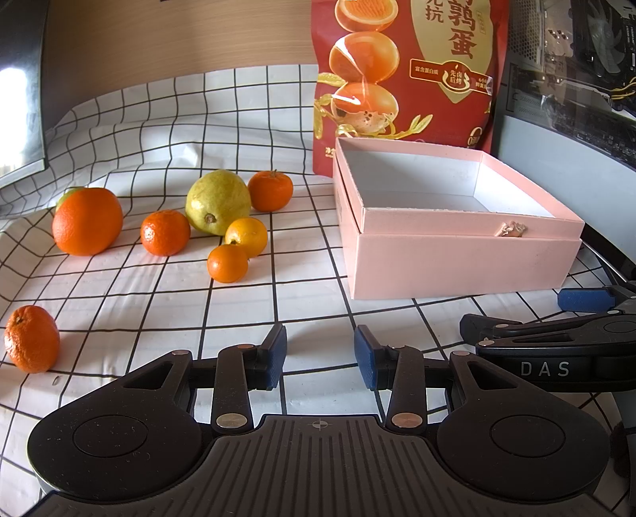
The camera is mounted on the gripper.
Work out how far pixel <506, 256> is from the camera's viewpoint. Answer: Close to 183 mm.
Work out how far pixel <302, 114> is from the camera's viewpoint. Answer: Close to 402 mm.
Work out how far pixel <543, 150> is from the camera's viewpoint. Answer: Close to 276 mm.
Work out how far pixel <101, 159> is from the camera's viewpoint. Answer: Close to 337 mm.
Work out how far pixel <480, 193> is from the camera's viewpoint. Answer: Close to 337 mm.
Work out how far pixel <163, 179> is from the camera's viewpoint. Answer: Close to 334 mm.
